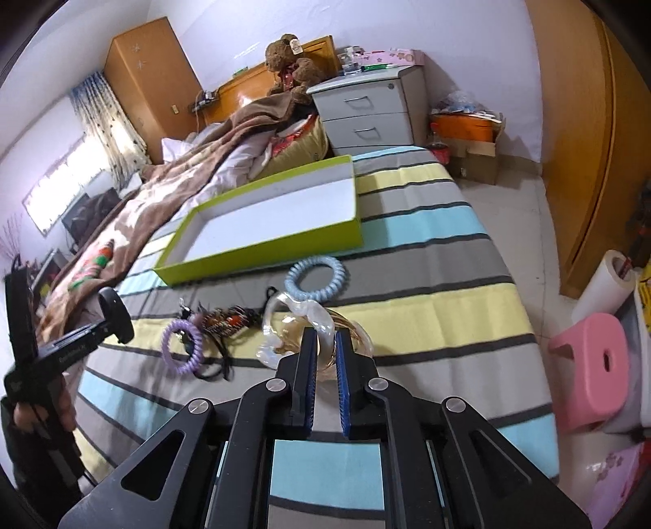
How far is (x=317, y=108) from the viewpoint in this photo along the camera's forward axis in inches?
35.89

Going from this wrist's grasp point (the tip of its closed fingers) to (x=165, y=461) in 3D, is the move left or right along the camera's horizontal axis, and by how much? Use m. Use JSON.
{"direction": "left", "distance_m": 0.046}

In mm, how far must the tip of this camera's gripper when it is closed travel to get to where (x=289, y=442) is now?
80

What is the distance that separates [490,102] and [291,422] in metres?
1.44

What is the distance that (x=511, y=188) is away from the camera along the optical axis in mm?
907

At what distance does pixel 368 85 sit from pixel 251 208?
2.484 feet

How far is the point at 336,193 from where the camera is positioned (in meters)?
0.32

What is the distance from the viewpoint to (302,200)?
0.33 meters

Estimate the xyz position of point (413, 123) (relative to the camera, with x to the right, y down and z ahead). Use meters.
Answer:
(0.357, -0.594, 0.822)

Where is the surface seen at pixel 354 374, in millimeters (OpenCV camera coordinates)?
(11, 36, 83)

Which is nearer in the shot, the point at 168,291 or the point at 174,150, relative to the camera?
the point at 168,291

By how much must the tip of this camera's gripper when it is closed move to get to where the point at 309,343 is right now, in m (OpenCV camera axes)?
(-0.007, -0.007, -0.027)

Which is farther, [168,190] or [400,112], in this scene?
[168,190]

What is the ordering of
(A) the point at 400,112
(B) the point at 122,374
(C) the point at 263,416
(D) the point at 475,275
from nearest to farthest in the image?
(C) the point at 263,416 → (D) the point at 475,275 → (B) the point at 122,374 → (A) the point at 400,112

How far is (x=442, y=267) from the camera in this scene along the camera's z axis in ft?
0.62

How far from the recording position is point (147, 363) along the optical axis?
0.736ft

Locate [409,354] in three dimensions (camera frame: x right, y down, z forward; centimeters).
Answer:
(5.7, 5.4, 15.4)

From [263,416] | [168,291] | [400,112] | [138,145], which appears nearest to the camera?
[263,416]

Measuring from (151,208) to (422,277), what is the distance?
964 mm

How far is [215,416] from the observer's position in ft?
0.21

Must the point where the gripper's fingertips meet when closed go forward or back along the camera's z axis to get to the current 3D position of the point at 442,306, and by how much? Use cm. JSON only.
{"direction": "forward", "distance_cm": 3.9}

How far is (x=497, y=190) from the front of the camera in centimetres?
92.9

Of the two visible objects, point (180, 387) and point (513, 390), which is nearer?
point (513, 390)

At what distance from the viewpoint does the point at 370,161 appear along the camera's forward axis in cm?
34.8

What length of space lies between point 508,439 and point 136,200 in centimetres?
178.0

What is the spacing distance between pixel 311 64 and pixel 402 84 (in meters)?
0.51

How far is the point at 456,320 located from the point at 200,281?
0.923 feet
